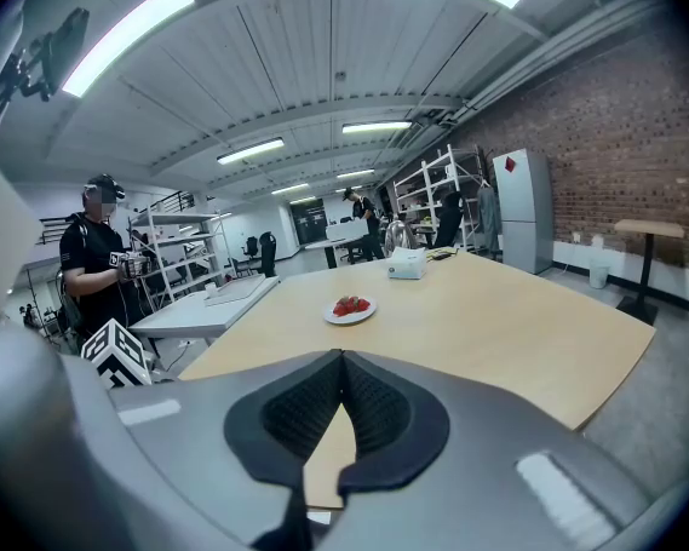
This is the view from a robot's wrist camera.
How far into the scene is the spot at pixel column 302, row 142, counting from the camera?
319.4 centimetres

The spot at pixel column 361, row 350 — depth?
35.6 centimetres

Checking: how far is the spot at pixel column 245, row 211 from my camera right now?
458.4 centimetres

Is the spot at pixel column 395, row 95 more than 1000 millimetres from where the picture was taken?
yes

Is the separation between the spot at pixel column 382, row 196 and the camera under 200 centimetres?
no

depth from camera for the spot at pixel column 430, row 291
52.9 centimetres

